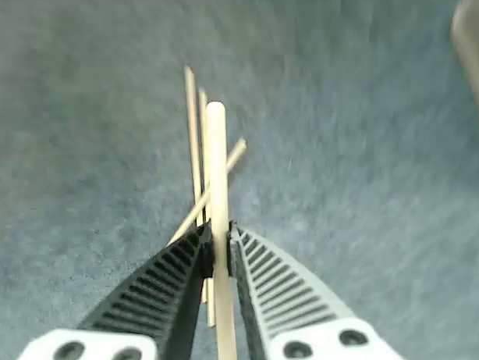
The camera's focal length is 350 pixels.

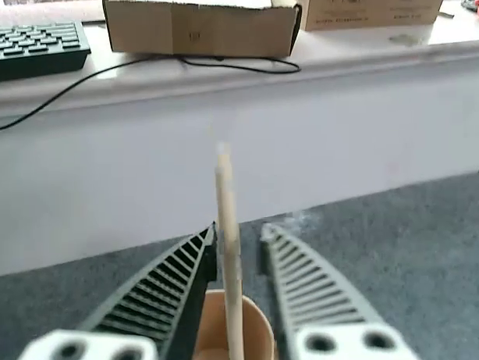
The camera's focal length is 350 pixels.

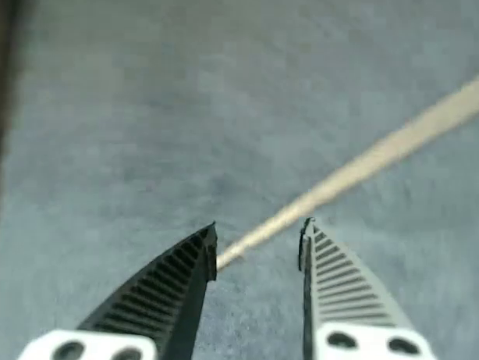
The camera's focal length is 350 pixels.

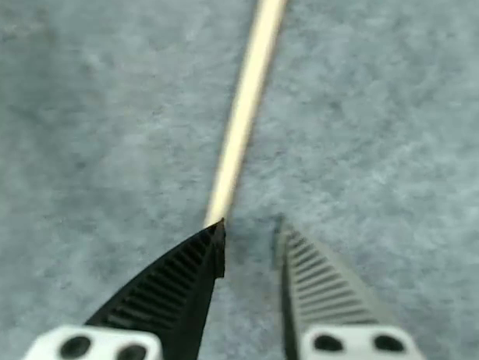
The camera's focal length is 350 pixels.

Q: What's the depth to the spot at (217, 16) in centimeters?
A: 9.2 cm
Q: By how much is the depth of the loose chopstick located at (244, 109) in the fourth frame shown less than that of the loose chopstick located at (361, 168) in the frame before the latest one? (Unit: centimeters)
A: 8.8 cm
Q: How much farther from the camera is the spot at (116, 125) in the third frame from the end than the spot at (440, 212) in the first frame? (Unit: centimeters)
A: 13.6 cm
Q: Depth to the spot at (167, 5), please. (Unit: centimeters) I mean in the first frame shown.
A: 28.1 cm
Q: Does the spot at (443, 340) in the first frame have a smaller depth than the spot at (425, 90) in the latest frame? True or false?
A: False
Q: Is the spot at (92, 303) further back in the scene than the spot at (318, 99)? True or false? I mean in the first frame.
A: True
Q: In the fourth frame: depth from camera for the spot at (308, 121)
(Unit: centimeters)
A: 9.7 cm
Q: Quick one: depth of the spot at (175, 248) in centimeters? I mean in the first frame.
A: 11.5 cm
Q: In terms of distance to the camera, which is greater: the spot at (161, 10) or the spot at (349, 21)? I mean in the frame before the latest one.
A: The spot at (161, 10)
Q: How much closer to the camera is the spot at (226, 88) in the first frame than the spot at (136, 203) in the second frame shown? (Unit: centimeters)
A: 17.9 cm
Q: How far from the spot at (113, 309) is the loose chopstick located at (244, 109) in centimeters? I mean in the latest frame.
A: 6.3 cm
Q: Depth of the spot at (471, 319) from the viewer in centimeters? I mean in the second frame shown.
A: 42.0 cm
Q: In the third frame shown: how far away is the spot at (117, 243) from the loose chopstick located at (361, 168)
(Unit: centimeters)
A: 17.7 cm
